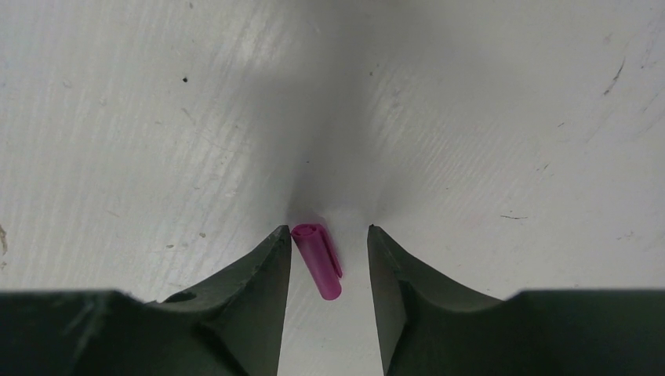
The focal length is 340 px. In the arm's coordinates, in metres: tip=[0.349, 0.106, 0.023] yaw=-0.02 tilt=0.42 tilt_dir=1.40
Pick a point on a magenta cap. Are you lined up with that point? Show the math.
Magenta cap: at (310, 234)
Going straight down, the gripper lands at: (329, 223)
Error right in the image: about -0.008 m
Error up in the image: about -0.001 m
Image right, in the arm's axes = (cos(yaw), sin(yaw)) = (cos(-0.02), sin(-0.02)) = (1.000, -0.020)
Image up, in the arm's axes = (-sin(yaw), cos(yaw)) = (0.020, 1.000)
Move = error right * image right + error up * image up = -0.008 * (1.000, -0.020) + (-0.001) * (0.020, 1.000) = (-0.008, -0.001) m
New position = tip + move = (0.349, 0.106) + (-0.008, -0.001) = (0.341, 0.105) m
Distance to move = sqrt((-0.008)^2 + (-0.001)^2) = 0.008 m
Lined up (within 0.02 m)? 0.008 < 0.02, so yes
